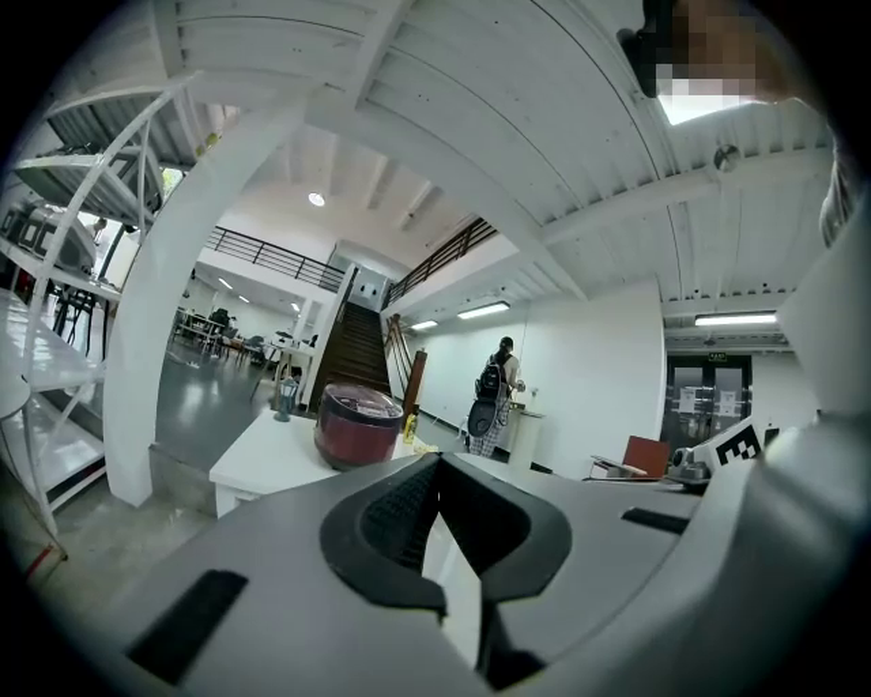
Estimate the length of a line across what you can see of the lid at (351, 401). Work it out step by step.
Real size ≈ 23.6 cm
Edges: (324, 394), (401, 416)
Size in the image = √((401 - 324)² + (416 - 394)²) = 80 px
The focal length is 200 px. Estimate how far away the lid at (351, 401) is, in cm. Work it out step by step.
Depth = focal length · real size / size in the image = 200 · 23.6 / 80 = 59.0 cm
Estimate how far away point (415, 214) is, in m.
6.407
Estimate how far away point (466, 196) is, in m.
1.473
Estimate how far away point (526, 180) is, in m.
1.373
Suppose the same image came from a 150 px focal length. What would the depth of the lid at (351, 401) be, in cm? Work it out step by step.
Depth = focal length · real size / size in the image = 150 · 23.6 / 80 = 44.2 cm
